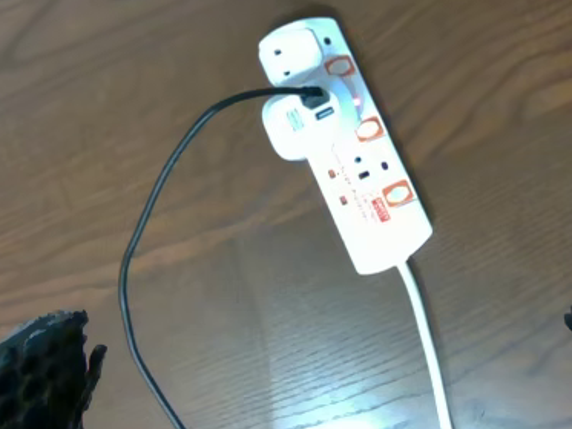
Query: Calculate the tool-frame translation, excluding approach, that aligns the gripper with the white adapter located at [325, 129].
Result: Right: 0.8 centimeters, down: 6.2 centimeters
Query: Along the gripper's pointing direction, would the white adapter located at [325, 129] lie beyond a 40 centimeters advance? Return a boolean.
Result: False
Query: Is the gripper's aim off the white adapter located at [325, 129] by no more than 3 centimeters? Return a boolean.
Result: False
